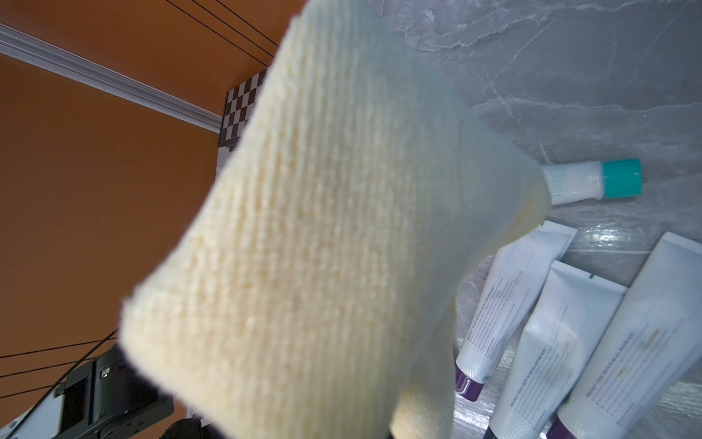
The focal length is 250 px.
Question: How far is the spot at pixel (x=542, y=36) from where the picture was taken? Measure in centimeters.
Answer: 25.3 cm

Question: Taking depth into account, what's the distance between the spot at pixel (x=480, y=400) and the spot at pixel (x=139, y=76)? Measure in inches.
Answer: 38.8 in

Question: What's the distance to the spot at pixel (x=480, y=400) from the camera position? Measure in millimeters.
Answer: 248 mm

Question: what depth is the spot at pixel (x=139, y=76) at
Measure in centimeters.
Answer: 68.5 cm

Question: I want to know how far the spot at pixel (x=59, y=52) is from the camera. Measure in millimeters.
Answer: 596 mm

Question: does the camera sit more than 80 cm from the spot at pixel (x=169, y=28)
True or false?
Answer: false

